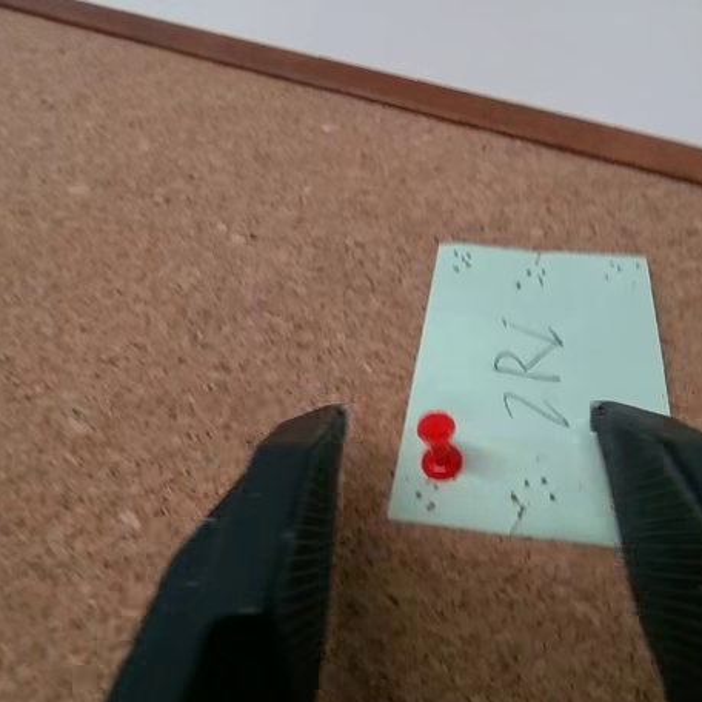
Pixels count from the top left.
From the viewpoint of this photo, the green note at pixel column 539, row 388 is 12.2 centimeters away.
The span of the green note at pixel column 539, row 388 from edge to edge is 5.1 centimeters.
